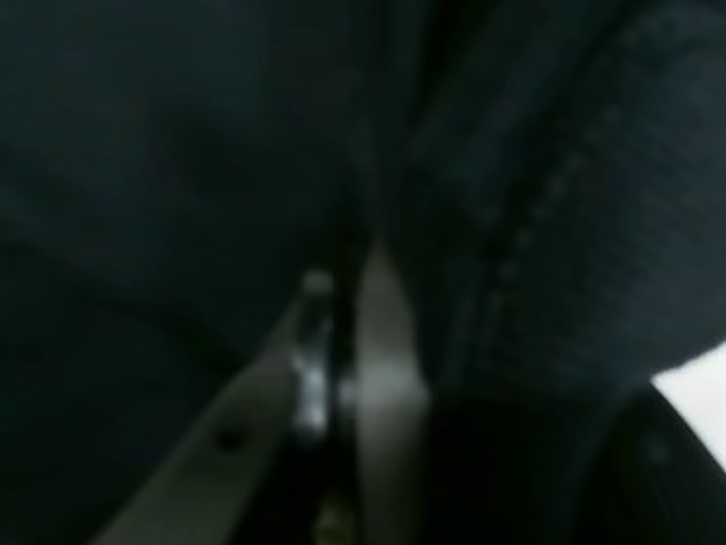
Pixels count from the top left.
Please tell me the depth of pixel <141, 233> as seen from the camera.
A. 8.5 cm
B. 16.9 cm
B. 16.9 cm

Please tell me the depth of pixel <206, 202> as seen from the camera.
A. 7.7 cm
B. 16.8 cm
B. 16.8 cm

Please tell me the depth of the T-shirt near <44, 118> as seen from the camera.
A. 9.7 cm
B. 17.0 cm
B. 17.0 cm

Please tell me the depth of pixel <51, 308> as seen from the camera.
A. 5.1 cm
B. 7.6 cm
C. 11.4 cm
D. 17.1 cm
D. 17.1 cm

